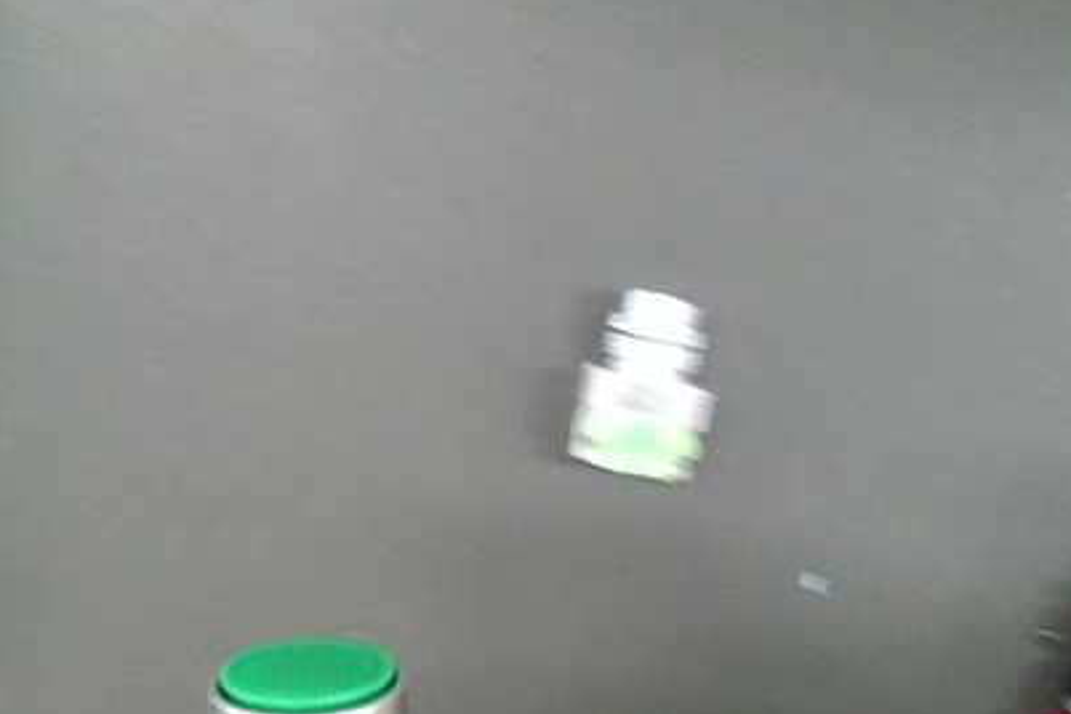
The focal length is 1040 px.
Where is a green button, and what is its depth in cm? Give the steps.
Pixel: (305, 675)
Opposite edges: (219, 676), (395, 676)
Size in the image = 395 - 219 = 176 px
Physical size: about 2.4 cm
Depth = focal length * physical size / size in the image = 1040 * 2.4 / 176 = 14.2 cm
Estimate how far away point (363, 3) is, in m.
0.362
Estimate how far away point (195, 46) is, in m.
0.368
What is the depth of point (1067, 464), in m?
0.384
